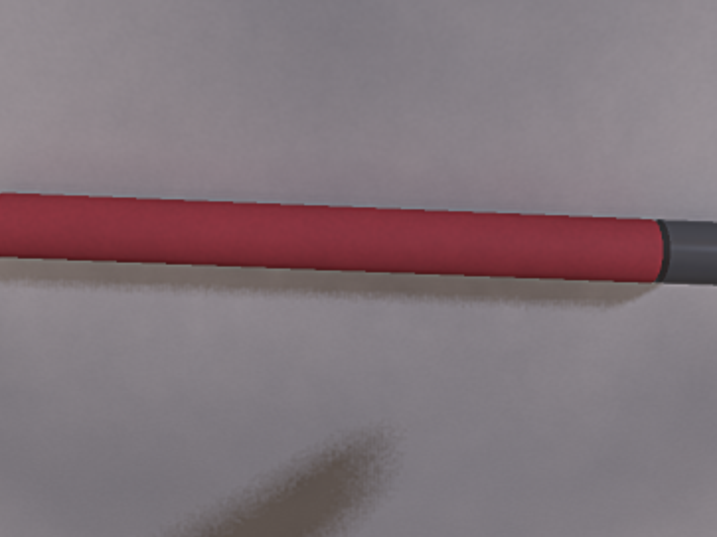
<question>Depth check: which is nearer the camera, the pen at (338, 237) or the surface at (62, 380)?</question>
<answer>the pen at (338, 237)</answer>
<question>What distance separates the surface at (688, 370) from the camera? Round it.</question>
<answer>roughly 0.14 metres</answer>
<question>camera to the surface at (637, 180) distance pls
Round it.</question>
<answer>roughly 0.12 metres</answer>
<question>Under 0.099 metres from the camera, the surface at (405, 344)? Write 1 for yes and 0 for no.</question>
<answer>0</answer>
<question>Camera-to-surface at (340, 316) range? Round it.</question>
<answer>roughly 0.13 metres</answer>
